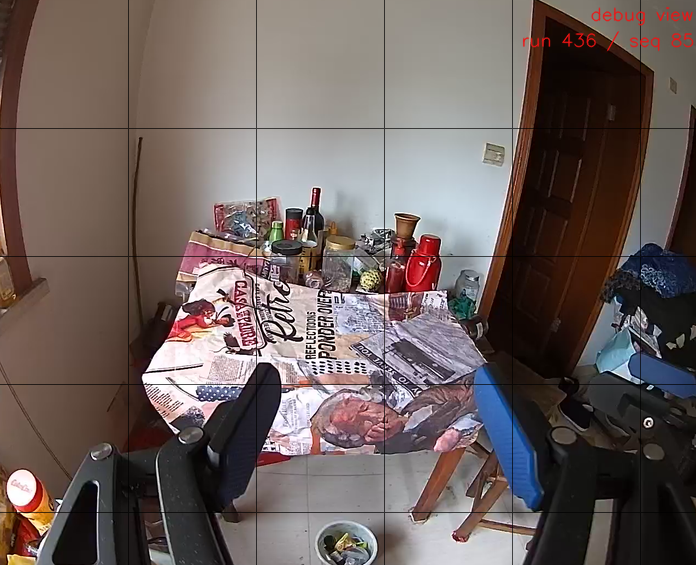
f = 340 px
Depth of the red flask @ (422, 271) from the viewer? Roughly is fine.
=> roughly 979 millimeters
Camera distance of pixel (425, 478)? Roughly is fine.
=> roughly 1162 millimeters
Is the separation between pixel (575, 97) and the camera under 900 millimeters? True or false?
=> false
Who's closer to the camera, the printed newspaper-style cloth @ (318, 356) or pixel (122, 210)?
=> the printed newspaper-style cloth @ (318, 356)
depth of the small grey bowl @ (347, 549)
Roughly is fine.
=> roughly 780 millimeters
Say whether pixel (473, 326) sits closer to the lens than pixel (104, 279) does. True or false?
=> false
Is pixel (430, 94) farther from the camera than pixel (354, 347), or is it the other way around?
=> pixel (430, 94)
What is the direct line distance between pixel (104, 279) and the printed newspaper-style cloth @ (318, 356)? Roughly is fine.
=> roughly 855 millimeters
